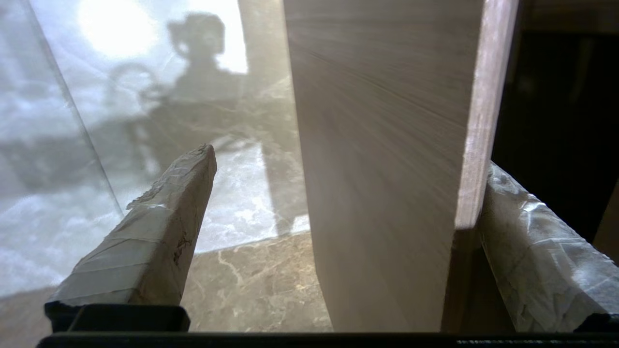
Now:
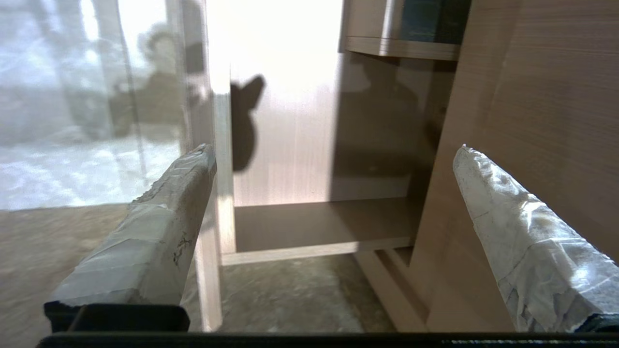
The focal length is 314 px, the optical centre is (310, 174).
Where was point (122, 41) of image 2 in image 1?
[60, 80]
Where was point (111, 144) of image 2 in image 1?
[82, 208]
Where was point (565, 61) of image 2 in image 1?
out of view
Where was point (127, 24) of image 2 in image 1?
[59, 55]
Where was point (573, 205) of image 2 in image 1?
out of view
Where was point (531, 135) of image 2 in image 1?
out of view
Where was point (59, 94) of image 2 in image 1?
out of view
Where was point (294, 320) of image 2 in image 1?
out of view
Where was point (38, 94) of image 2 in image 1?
out of view
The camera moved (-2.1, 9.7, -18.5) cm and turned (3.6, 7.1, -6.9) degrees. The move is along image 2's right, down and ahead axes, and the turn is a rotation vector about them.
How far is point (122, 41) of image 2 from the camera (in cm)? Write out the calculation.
Match in image 1: (60, 80)
Lens distortion: small
Without the rotation = (60, 80) rotated by (-3.6, -7.1, 6.9) degrees = (10, 57)
Disparity in x = 10 - 122 = -112 px
Pixels from centre = 10 - 310 = -300 px
Depth = (focal length · move right - pixels from centre · move ahead) / disparity = (314 · (-2.1) - (-300) · (-18.5)) / (-112) = (-659.4 - 5550) / (-112) = -6209.4 / (-112) = 55.4 cm
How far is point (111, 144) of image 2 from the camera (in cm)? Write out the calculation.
Match in image 1: (82, 208)
Lens distortion: small
Without the rotation = (82, 208) rotated by (-3.6, -7.1, 6.9) degrees = (10, 199)
Disparity in x = 10 - 111 = -101 px
Pixels from centre = 10 - 310 = -300 px
Depth = (focal length · move right - pixels from centre · move ahead) / disparity = (314 · (-2.1) - (-300) · (-18.5)) / (-101) = (-659.4 - 5550) / (-101) = -6209.4 / (-101) = 61.5 cm
